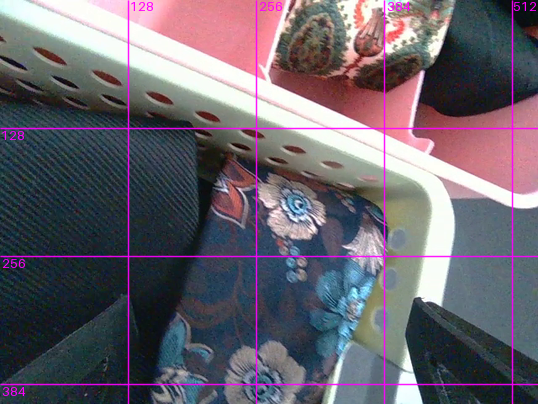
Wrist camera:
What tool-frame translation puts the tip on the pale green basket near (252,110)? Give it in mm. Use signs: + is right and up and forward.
-6, 55, 21

